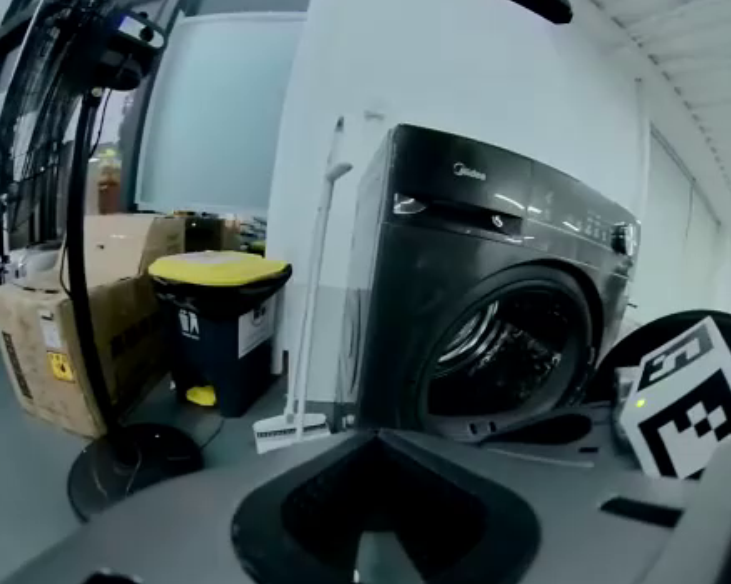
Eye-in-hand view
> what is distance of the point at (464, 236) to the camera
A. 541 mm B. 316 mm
B. 316 mm
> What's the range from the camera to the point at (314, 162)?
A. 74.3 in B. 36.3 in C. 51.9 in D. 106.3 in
B. 36.3 in
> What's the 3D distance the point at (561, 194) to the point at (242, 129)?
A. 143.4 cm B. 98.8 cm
A. 143.4 cm
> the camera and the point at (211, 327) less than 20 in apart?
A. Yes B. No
B. No
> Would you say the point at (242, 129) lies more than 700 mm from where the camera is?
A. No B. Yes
B. Yes
